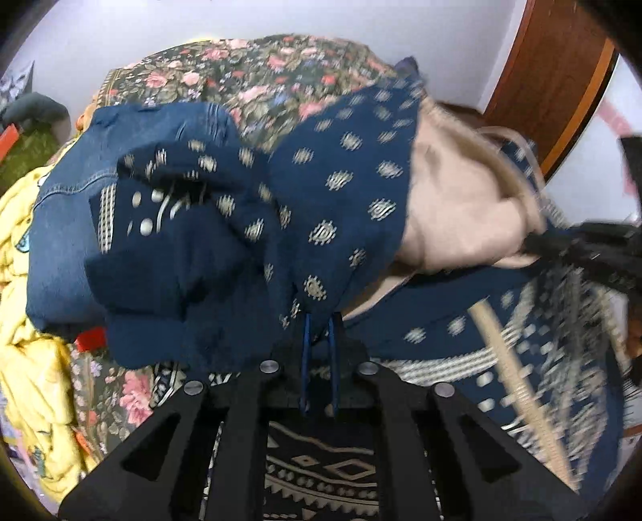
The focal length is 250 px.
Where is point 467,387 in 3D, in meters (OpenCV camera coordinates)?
(0.089, 0.079, 0.116)

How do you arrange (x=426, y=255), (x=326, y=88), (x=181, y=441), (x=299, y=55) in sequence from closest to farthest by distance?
(x=181, y=441) < (x=426, y=255) < (x=326, y=88) < (x=299, y=55)

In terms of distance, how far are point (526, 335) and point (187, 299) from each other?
9.22 inches

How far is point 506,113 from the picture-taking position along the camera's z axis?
1.271 meters

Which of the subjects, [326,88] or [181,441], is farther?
[326,88]

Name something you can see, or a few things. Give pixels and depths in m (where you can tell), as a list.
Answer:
- large navy garment (337, 192): 0.118 m
- wooden door (561, 80)

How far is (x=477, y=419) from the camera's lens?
47mm

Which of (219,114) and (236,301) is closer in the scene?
(236,301)

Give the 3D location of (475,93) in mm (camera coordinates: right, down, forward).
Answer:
(1288, -1372, 1408)

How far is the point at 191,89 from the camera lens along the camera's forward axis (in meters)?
0.321

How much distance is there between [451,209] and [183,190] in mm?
168

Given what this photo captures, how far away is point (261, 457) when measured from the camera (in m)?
0.045

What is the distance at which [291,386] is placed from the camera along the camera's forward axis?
70mm

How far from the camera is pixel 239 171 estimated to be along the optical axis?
12.0cm

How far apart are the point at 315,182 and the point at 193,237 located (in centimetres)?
7.1

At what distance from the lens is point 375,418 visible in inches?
2.33

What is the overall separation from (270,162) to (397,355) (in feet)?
0.435

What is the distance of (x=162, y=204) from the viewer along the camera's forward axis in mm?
120
